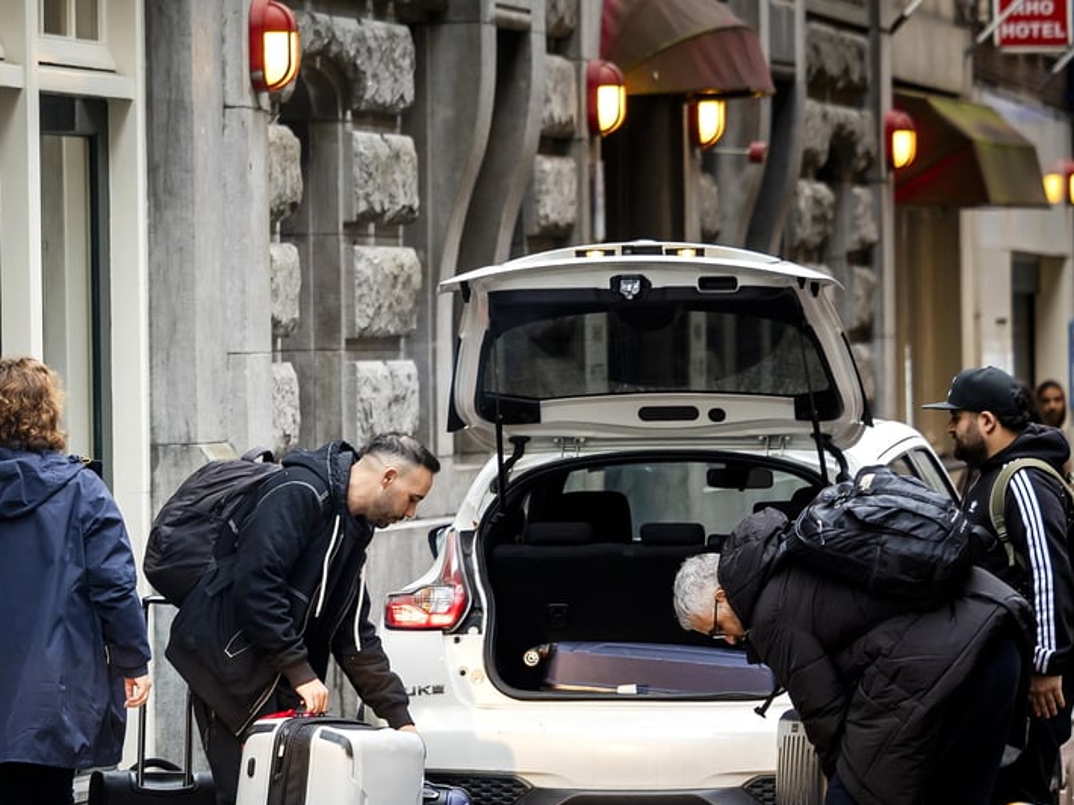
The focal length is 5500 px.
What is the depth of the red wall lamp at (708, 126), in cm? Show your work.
Opposite edges: (708, 97), (708, 149)
True span ≈ 32.0 cm
Span in pixels = 149 - 97 = 52 px
Distance from the camera = focal length * true span / span in pixels = 5500 * 32.0 / 52 = 3384.6 cm
